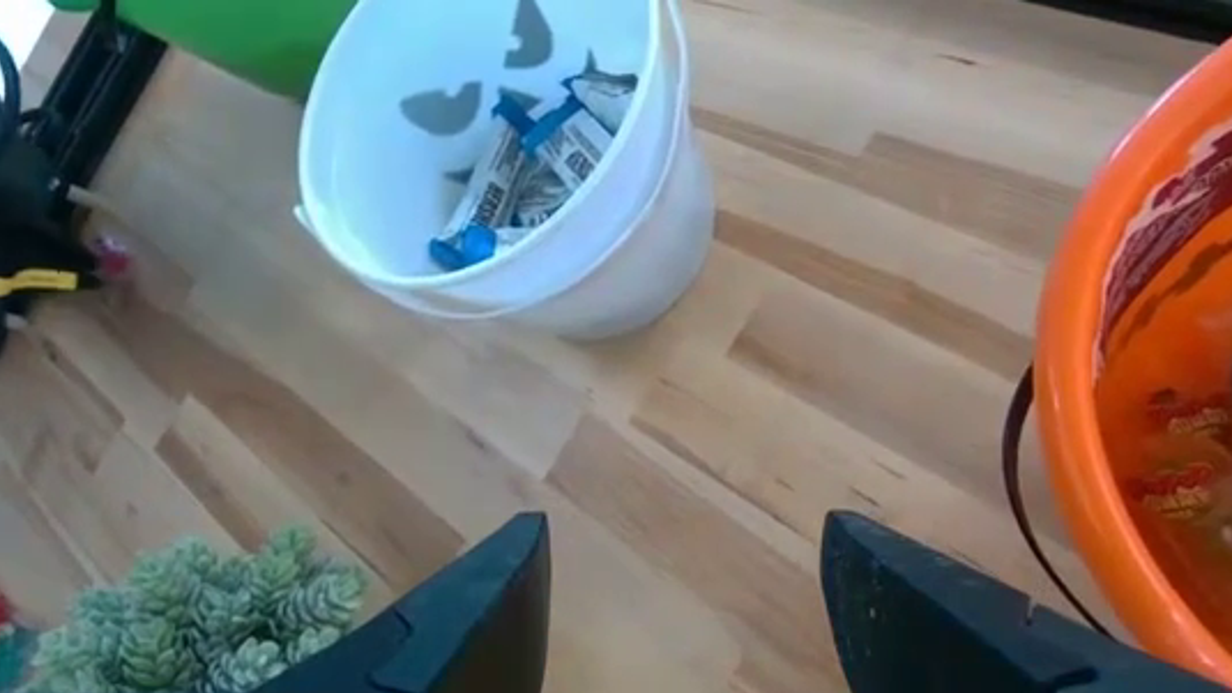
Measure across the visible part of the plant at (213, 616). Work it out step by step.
Physical span ~ 10.3 cm
Edge pixels: (43, 636), (361, 600)
Apparent span = sqrt((361 - 43)**2 + (636 - 600)**2) = 320 px
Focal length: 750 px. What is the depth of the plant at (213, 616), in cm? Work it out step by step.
Distance = focal length * physical span / apparent span = 750 * 10.3 / 320 = 24.1 cm
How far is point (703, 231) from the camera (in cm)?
32.0
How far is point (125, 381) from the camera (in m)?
0.488
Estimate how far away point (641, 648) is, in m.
0.309
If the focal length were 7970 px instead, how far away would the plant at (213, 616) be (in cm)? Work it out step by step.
Distance = focal length * physical span / apparent span = 7970 * 10.3 / 320 = 256.5 cm
